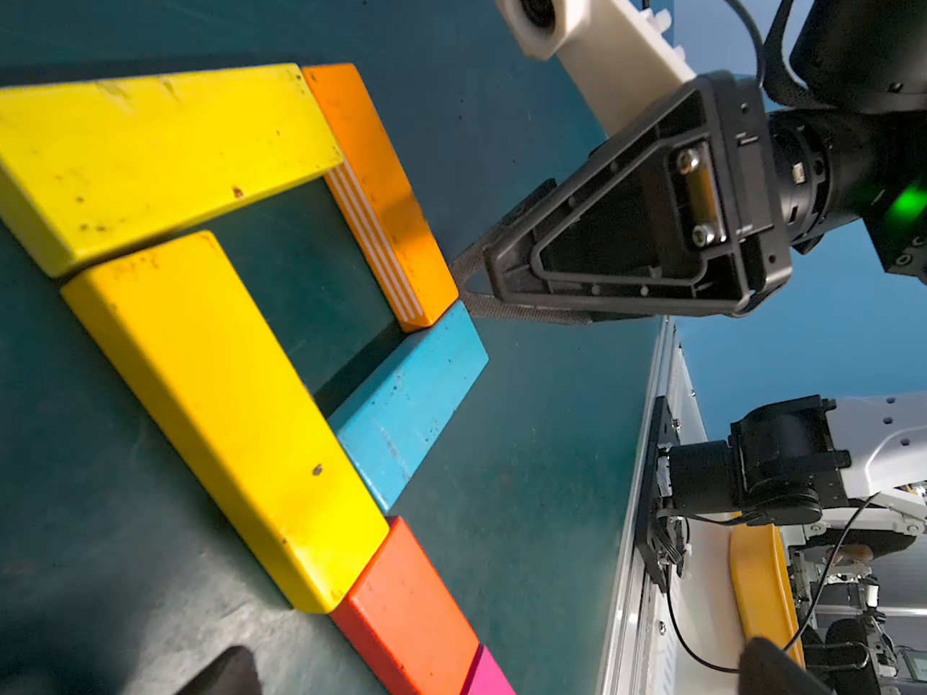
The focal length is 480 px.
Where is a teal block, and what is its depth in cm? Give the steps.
Position in the image: (389, 423)
Edge pixels: (380, 366), (443, 427)
Span in pixels = √((443 - 380)² + (427 - 366)²) = 88 px
Actual span ≈ 3.0 cm
Depth = focal length · actual span / span in pixels = 480 · 3.0 / 88 = 16.4 cm
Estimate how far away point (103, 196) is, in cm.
9.6
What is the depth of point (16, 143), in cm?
8.5
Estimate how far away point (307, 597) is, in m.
0.123
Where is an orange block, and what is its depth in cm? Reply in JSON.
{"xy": [370, 184], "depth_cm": 16.3}
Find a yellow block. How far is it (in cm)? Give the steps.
Position in the image: (168, 313)
Edge pixels: (130, 255), (363, 568)
Span in pixels = √((363 - 130)² + (568 - 255)²) = 390 px
Actual span ≈ 8.9 cm
Depth = focal length · actual span / span in pixels = 480 · 8.9 / 390 = 11.0 cm
